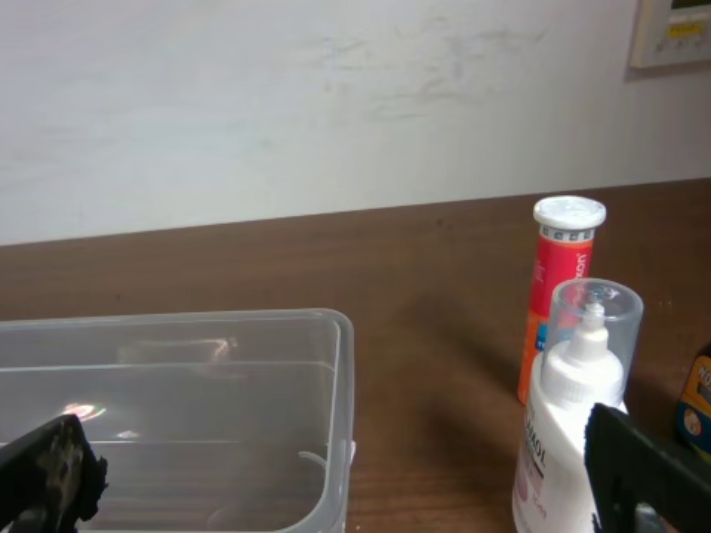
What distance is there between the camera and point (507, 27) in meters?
0.530

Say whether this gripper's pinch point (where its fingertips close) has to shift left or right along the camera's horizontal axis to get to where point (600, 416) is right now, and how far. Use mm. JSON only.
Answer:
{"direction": "right", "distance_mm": 51}

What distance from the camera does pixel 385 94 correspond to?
56.1 cm

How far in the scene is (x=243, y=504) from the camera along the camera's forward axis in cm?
27.4

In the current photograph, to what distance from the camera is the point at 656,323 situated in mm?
392

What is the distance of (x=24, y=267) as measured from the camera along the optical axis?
565 mm

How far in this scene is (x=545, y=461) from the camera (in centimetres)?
20.0

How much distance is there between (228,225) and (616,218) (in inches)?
18.17

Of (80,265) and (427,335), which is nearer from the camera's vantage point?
(427,335)

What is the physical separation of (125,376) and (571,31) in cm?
55.4

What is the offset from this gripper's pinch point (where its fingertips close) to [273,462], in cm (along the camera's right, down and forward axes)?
(-4.4, 8.8, 20.3)

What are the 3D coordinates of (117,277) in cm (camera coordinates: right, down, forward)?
(-27.0, 1.3, 52.4)

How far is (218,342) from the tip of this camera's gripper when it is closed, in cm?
19.1

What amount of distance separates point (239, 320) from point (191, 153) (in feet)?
1.294

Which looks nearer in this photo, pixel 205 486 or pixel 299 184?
pixel 205 486

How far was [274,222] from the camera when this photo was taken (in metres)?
0.620

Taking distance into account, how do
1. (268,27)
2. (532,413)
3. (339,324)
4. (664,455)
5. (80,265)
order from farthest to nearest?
(80,265) → (268,27) → (339,324) → (532,413) → (664,455)

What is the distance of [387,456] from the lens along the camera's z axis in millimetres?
297

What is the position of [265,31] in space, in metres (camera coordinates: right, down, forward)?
(-0.099, -0.259, 0.520)

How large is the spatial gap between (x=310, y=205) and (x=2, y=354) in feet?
1.345

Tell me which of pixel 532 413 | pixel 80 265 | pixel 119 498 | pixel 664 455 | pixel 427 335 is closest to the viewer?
pixel 664 455

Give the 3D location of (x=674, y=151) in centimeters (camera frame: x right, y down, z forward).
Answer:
(38.6, -14.0, 61.2)

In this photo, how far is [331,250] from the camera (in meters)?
0.541

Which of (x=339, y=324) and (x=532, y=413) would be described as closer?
(x=532, y=413)

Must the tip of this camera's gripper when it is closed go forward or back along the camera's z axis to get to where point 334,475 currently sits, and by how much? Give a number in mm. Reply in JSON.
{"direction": "forward", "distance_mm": 82}

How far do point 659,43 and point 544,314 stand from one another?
426 mm

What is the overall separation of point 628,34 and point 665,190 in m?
0.190
